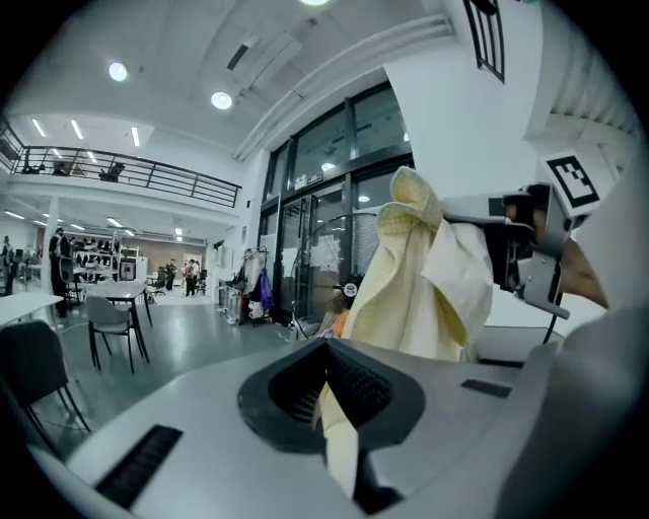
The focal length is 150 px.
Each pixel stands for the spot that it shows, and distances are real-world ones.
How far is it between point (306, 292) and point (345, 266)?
90.0cm

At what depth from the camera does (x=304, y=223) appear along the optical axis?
2.683 metres

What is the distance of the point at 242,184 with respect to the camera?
458.7cm

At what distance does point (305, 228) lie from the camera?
264.9 cm

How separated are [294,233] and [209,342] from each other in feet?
7.762

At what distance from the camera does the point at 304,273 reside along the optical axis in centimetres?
260.5

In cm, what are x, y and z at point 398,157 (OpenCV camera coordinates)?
(92.5, -129.9, 159.9)

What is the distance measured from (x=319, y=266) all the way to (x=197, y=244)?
6179 mm

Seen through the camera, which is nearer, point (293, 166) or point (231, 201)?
point (293, 166)

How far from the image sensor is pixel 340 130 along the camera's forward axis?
249.5 cm

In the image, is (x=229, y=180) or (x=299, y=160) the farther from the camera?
(x=229, y=180)

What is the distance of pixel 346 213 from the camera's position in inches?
81.52

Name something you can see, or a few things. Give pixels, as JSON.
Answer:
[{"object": "cloth", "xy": [416, 275]}]

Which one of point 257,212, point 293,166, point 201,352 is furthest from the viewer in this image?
point 257,212

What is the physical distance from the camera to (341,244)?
213.1cm

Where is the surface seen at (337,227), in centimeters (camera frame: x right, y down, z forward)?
(19.5, -49.9, 223.4)

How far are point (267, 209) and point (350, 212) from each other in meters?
2.576

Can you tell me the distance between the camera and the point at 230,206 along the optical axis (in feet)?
14.693
